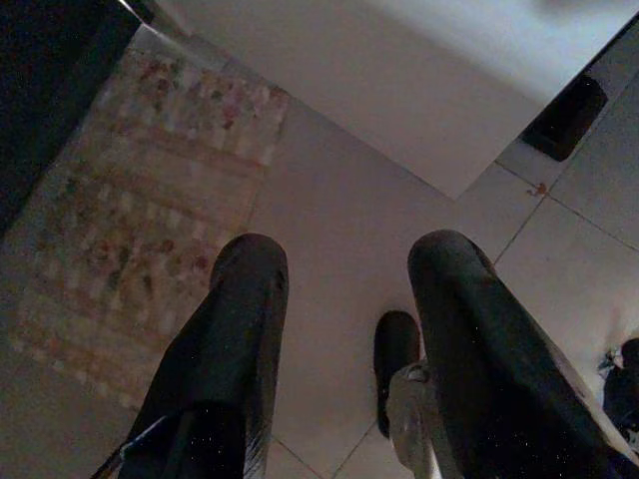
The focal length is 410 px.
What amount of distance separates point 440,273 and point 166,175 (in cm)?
72.2

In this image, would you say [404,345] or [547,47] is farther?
[404,345]

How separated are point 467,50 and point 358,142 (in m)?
0.414

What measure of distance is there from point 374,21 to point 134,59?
64.3 cm

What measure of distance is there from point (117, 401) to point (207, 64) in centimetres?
62.5

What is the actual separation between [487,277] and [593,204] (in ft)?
2.076

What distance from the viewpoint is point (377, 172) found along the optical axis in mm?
648

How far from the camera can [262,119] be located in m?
0.697

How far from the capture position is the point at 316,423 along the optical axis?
649 millimetres

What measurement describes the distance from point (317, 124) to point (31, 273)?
613 millimetres

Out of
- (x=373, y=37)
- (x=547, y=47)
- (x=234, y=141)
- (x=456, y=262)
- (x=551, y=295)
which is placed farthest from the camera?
(x=234, y=141)

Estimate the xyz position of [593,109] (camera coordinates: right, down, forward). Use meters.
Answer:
(0.385, -0.180, 0.568)

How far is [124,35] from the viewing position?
75.1 centimetres

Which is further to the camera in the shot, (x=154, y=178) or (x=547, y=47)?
(x=154, y=178)

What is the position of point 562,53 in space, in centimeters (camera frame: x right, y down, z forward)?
(12.2, -9.2, 20.3)

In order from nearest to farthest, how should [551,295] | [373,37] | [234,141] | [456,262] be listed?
1. [456,262]
2. [373,37]
3. [551,295]
4. [234,141]

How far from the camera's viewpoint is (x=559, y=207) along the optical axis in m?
0.596

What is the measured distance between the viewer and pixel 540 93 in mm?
241

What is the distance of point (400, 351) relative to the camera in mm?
595

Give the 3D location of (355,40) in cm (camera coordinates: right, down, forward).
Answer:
(2.8, -16.2, 33.2)

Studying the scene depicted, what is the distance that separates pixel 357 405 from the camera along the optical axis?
637 millimetres

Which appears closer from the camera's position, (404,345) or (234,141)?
(404,345)

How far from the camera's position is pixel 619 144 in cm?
58.8
